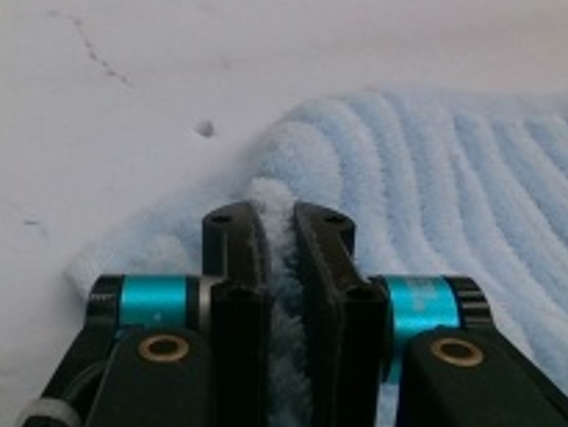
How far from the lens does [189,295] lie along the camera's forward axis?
82mm

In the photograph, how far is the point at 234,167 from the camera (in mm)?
169

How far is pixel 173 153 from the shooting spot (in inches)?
6.53

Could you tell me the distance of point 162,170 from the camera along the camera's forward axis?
16.1 centimetres

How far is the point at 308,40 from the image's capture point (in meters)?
0.22

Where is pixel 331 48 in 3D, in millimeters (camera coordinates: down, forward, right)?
(-59, 221, 16)

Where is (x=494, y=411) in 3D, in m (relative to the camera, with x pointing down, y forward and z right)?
(0.020, 0.063, 0.021)

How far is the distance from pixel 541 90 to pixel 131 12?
0.15 meters

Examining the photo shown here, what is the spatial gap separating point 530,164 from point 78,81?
13.7 centimetres

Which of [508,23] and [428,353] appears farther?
[508,23]

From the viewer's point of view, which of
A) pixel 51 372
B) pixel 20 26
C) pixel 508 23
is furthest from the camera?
pixel 508 23

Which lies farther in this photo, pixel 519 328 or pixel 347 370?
pixel 519 328

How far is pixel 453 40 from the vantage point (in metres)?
0.25

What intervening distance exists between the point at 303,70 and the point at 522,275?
9.7 cm

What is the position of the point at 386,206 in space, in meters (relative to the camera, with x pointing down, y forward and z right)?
(-0.002, 0.160, 0.026)

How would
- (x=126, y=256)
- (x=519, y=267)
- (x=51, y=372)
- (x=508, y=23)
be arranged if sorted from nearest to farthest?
(x=51, y=372) < (x=126, y=256) < (x=519, y=267) < (x=508, y=23)

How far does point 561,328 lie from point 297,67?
0.380 ft

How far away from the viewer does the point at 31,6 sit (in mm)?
192

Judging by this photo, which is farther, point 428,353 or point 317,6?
point 317,6

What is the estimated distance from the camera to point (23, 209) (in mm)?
140

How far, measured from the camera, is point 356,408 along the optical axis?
0.08 meters

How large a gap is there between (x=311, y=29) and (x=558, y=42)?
0.11 metres

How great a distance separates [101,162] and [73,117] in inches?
0.75
